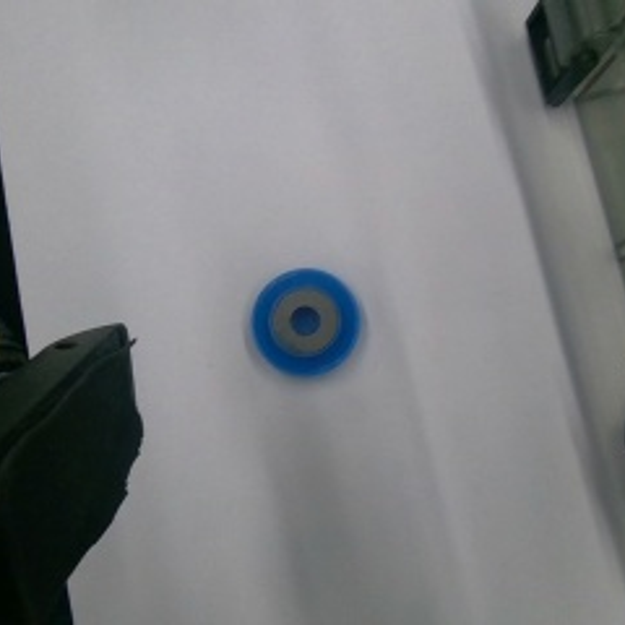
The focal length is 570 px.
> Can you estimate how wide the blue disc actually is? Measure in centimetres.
2.8 centimetres wide.
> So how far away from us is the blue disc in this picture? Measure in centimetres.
Somewhere near 15.3 centimetres.
